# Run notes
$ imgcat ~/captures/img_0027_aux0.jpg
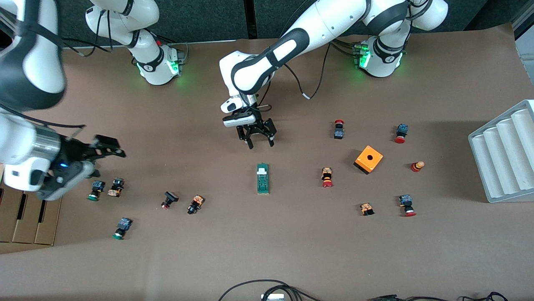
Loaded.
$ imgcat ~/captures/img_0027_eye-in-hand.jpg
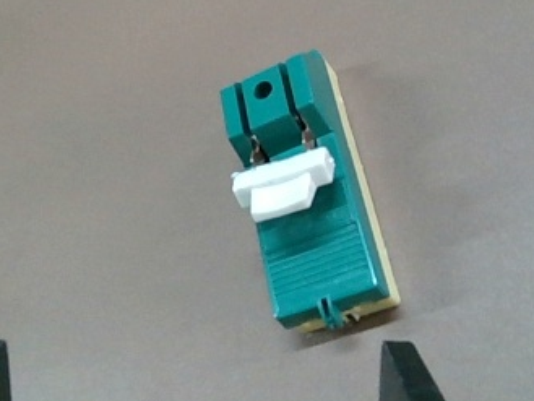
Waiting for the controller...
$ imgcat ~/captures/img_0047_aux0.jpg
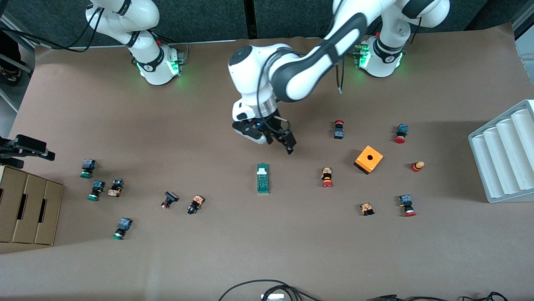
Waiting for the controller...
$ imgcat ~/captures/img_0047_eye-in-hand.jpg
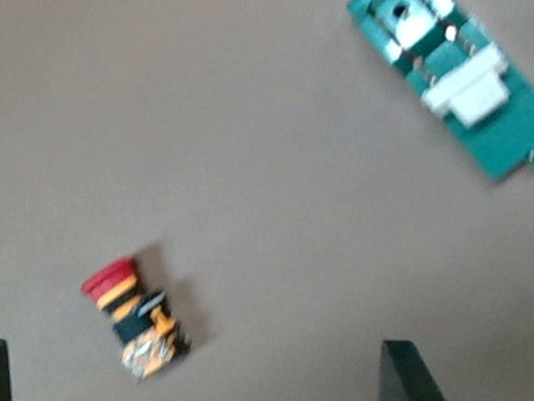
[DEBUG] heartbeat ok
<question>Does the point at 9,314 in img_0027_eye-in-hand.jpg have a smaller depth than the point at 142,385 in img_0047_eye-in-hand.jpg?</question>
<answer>yep</answer>
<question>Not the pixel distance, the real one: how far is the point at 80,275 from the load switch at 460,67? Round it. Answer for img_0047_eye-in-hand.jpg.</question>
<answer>0.30 m</answer>
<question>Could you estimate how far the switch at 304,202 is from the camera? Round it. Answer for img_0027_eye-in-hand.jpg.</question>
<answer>0.23 m</answer>
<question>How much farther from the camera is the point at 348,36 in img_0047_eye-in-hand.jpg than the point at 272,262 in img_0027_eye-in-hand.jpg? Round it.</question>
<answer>0.10 m</answer>
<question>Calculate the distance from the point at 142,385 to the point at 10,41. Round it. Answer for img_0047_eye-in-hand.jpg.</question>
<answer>0.27 m</answer>
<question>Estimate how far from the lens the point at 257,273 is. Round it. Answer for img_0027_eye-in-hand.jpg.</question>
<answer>0.29 m</answer>
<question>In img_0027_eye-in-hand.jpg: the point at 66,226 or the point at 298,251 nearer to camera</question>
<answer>the point at 298,251</answer>
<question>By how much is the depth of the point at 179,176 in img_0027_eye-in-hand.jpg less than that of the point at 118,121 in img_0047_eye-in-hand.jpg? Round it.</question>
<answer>0.10 m</answer>
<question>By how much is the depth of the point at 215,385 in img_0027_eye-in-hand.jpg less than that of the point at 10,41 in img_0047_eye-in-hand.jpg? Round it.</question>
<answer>0.17 m</answer>
